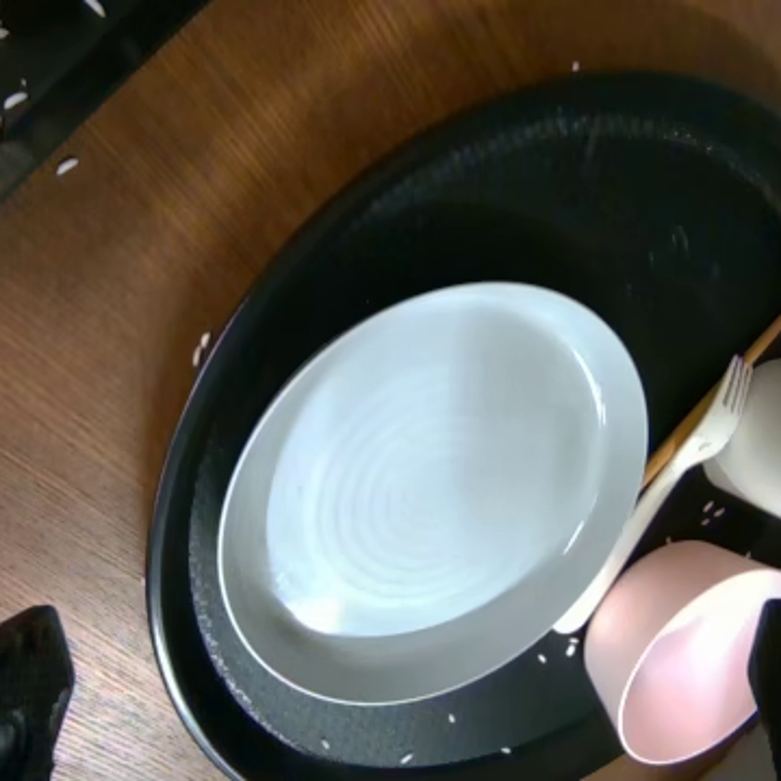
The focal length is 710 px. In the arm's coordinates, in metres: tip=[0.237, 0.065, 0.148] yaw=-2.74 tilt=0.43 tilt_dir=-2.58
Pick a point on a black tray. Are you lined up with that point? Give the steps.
Black tray: pixel (619, 187)
Spot straight below the gripper: (224, 337)
Gap right in the image ≈ 0.157 m
Gap up in the image ≈ 0.038 m
Image right, in the arm's axes = (cos(yaw), sin(yaw)) = (cos(-2.74), sin(-2.74)) = (-0.920, -0.391)
Image up, in the arm's axes = (-sin(yaw), cos(yaw)) = (0.391, -0.920)
Move = gap right * image right + gap up * image up = 0.157 * (-0.920, -0.391) + 0.038 * (0.391, -0.920) = (-0.130, -0.096) m
Target = tip + move = (0.237, 0.065) + (-0.130, -0.096) = (0.107, -0.031) m
Length of the move = sqrt((-0.130)^2 + (-0.096)^2) = 0.162 m
Lined up (within 0.02 m)? 0.162 >= 0.02, so no
